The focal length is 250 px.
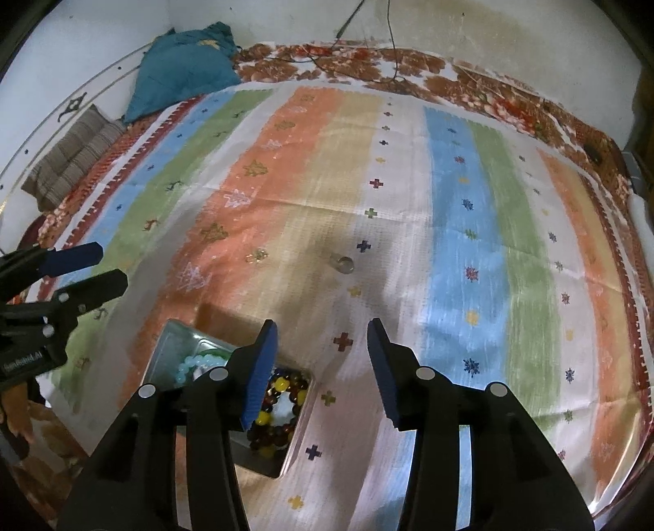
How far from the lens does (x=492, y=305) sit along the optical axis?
253 mm

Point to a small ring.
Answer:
(344, 264)

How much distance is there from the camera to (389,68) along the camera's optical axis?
0.576 m

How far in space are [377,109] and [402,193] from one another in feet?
0.892

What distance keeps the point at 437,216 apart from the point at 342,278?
16.1 centimetres

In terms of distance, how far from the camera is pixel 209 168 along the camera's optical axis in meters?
0.378

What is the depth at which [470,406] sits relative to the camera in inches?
2.53

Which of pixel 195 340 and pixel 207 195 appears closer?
pixel 195 340

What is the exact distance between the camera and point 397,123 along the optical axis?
434 mm

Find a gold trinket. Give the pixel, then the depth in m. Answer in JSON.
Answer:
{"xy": [256, 256], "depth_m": 0.292}

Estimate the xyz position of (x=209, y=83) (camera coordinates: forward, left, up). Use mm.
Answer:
(547, 351, 554)

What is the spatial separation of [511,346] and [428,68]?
2.629 ft

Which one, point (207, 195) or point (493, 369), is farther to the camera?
point (207, 195)

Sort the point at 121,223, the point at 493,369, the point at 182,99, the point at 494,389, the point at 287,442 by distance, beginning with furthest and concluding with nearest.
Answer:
the point at 182,99 > the point at 121,223 > the point at 493,369 > the point at 287,442 > the point at 494,389

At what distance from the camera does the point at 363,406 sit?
0.672ft

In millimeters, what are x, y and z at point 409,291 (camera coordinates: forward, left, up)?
(265, -92, -27)

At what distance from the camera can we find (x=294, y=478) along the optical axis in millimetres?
169

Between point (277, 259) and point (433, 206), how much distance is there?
22.3cm

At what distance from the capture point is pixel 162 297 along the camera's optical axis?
260 millimetres
